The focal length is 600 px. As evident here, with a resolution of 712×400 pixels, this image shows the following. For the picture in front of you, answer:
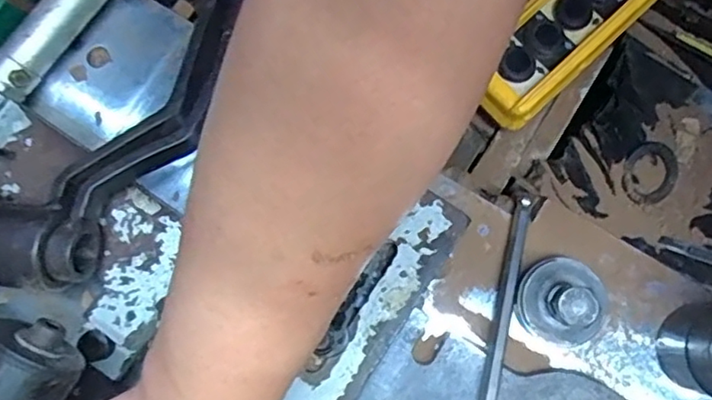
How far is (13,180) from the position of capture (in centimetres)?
43.2

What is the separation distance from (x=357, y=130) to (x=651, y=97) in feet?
1.399

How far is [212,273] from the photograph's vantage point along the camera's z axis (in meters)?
0.218

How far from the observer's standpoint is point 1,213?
38.5cm

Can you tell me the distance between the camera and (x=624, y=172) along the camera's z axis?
20.36 inches

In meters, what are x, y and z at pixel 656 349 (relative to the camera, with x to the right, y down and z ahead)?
(0.202, 0.100, 0.383)

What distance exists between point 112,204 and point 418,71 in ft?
1.027

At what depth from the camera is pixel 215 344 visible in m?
0.227

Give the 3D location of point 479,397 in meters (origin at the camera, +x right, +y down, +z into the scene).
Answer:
(0.080, 0.126, 0.377)

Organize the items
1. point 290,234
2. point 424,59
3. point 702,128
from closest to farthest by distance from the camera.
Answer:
1. point 424,59
2. point 290,234
3. point 702,128

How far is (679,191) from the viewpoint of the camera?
20.42 inches

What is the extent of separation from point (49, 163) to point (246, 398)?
278 mm

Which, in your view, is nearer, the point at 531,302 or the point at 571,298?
the point at 571,298

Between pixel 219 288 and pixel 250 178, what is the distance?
46 millimetres

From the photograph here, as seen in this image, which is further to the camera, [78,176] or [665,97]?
[665,97]

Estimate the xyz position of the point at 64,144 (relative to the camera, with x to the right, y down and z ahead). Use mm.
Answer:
(-203, -40, 444)

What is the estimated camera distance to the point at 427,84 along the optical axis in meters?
0.168

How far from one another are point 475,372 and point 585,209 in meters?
0.199

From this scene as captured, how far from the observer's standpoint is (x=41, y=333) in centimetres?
32.1

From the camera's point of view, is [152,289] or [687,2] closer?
[152,289]

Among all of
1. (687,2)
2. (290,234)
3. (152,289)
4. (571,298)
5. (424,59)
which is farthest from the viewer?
(687,2)

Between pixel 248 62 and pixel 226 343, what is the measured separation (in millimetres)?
104

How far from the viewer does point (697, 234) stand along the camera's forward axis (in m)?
0.502
